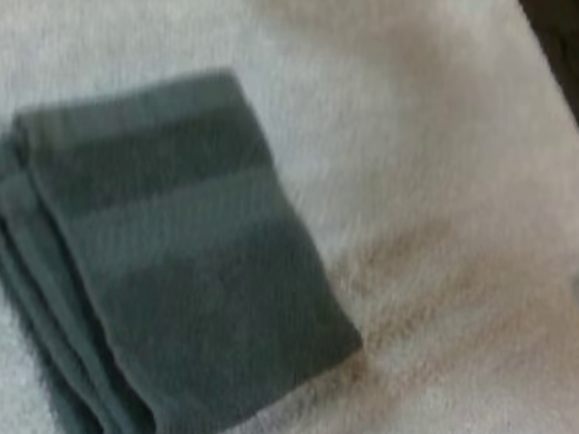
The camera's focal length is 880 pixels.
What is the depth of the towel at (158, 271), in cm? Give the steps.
Real size ≈ 15.4 cm
Edges: (78, 103), (232, 425)
Apparent size = √((232 − 78)² + (425 − 103)²) = 357 px
Depth = focal length × real size / apparent size = 880 × 15.4 / 357 = 38.0 cm
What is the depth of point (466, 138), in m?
0.550
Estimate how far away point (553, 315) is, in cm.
55.4
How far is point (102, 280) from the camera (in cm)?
36.2
